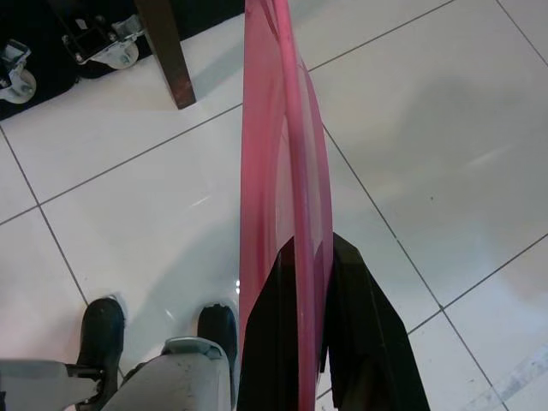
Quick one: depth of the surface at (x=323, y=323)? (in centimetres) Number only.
7.4
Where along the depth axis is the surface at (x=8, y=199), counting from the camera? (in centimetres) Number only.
66.2
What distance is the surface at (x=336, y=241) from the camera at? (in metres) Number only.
0.090
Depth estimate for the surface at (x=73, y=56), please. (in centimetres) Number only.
64.0
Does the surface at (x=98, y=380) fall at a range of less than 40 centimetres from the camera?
no
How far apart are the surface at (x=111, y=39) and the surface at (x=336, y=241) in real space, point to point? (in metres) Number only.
0.715
